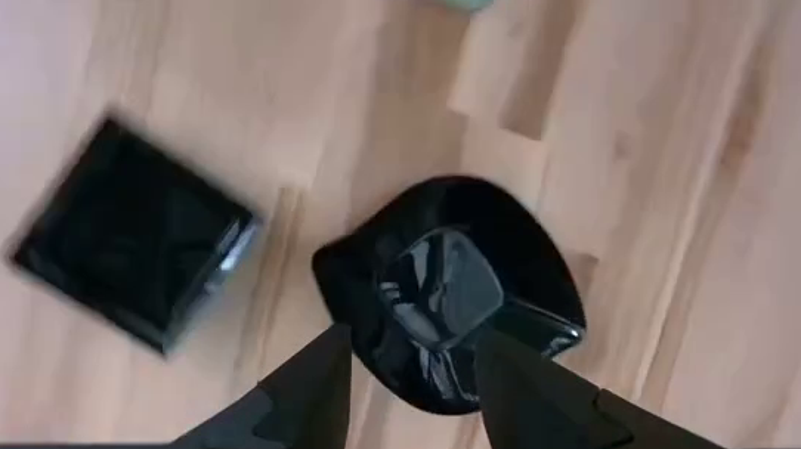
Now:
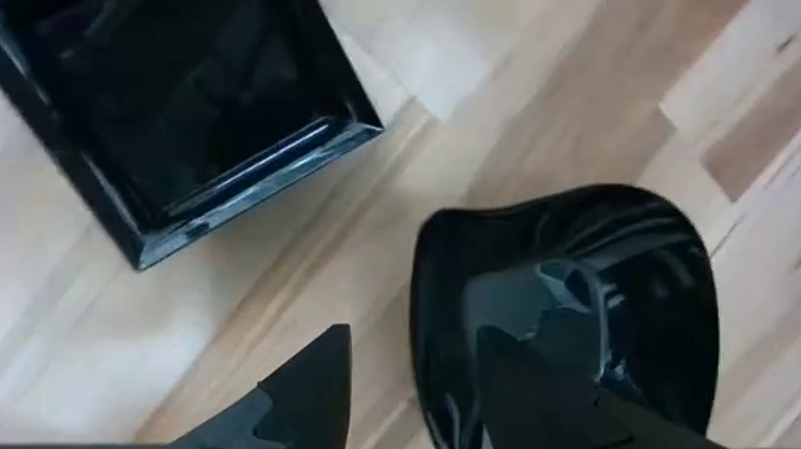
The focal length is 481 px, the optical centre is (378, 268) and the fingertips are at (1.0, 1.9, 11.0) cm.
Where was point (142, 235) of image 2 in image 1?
[160, 338]
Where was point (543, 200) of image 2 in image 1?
[389, 204]
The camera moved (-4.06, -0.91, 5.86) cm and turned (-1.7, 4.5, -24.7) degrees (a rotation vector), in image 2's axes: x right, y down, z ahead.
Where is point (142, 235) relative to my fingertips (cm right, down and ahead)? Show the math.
Same point in image 1: (160, 338)
Lens distortion: small
With the camera's turn undone = (160, 338) rotated by (1.7, -4.5, 24.7) degrees = (107, 217)
Disparity in x = 107 - 142 = -35 px
Pixels from centre = 107 - 378 = -271 px
Depth = (focal length · move right - pixels from centre · move ahead) / disparity = (481 · (-4.06) - (-271) · 5.86) / (-35) = (-1952.86 - (-1588.06)) / (-35) = -364.8 / (-35) = 10.4 cm
Right of the camera = (x - centre x) · depth / focal length = (142 - 378) · 10.4 / 481 = -5.1 cm
Down from the camera = (y - centre y) · depth / focal length = (235 - 268) · 10.4 / 481 = -0.7 cm
From the fingertips = (right, down, depth) - fingertips = (-5.1, -0.7, 10.4) - (1.0, 1.9, 11.0) = (-6.1, -2.6, -0.6) cm
Would closing now pinch that exact spot? no
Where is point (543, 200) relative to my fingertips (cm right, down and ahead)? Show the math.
Same point in image 1: (389, 204)
Lens distortion: small
With the camera's turn undone = (389, 204) rotated by (1.7, -4.5, 24.7) degrees = (381, 192)
Disparity in x = 381 - 543 = -162 px
Pixels from centre = 381 - 378 = 3 px
Depth = (focal length · move right - pixels from centre · move ahead) / disparity = (481 · (-4.06) - 3 · 5.86) / (-162) = (-1952.86 - 17.58) / (-162) = -1970.44 / (-162) = 12.2 cm
Right of the camera = (x - centre x) · depth / focal length = (543 - 378) · 12.2 / 481 = 4.2 cm
Down from the camera = (y - centre y) · depth / focal length = (200 - 268) · 12.2 / 481 = -1.7 cm
From the fingertips = (right, down, depth) - fingertips = (4.2, -1.7, 12.2) - (1.0, 1.9, 11.0) = (3.2, -3.6, 1.2) cm
Would closing now pinch that exact spot? no
